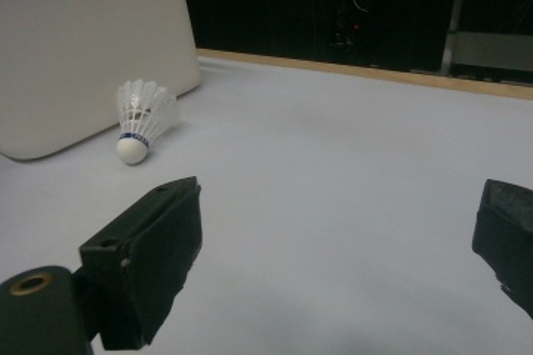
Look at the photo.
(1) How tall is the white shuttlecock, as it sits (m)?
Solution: 0.054 meters.
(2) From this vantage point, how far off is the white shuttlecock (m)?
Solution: 0.310 meters.
